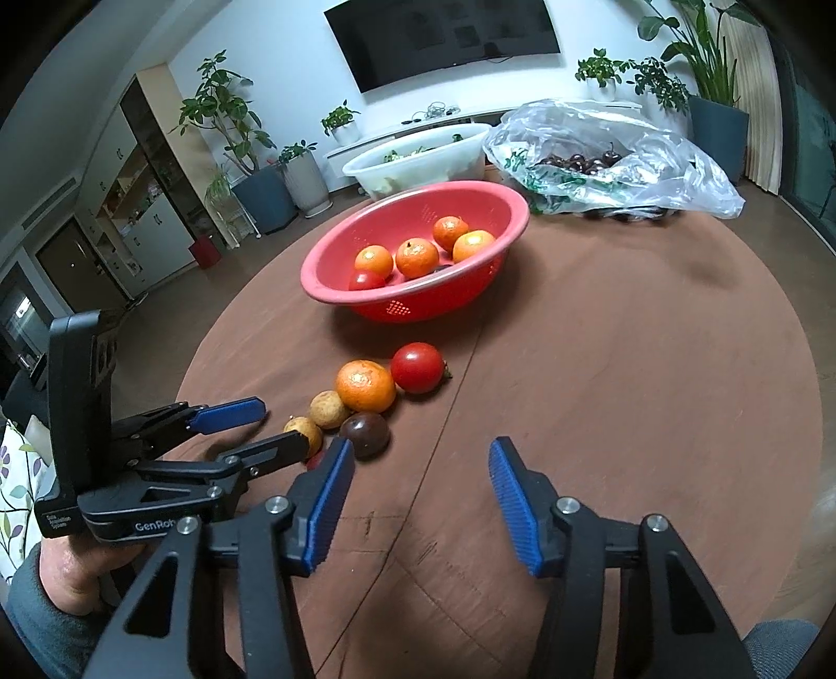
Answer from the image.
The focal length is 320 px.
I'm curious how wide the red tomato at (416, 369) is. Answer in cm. 3.1 centimetres.
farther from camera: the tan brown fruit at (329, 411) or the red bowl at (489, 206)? The red bowl.
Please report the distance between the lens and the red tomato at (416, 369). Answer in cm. 18.4 centimetres.
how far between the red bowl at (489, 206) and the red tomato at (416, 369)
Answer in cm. 17.8 centimetres.
